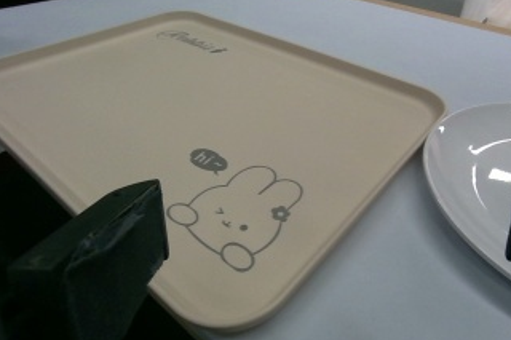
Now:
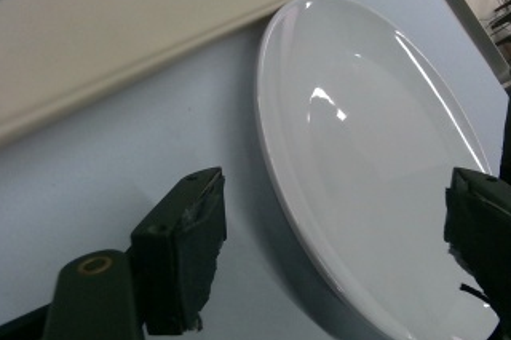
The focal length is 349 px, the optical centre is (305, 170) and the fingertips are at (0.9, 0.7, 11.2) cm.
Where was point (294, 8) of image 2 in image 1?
[434, 135]
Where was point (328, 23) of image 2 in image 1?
[464, 130]
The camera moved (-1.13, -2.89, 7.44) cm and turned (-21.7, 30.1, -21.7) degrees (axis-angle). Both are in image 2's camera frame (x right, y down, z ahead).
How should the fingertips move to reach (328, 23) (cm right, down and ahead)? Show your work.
Match in image 1: (464, 130)
Lens distortion: small, but there's too little parallax to triangulate reliably
Depth by eye ≈ 20.0 cm
Right of the camera = (x - centre x) * depth / focal length = (328 - 305) * 20.0 / 349 = 1.3 cm
Down from the camera = (y - centre y) * depth / focal length = (23 - 170) * 20.0 / 349 = -8.4 cm
Offset = (right, down, depth) - fingertips = (1.3, -8.4, 20.0) - (0.9, 0.7, 11.2) = (0.4, -9.1, 8.8) cm
Between the fingers? no
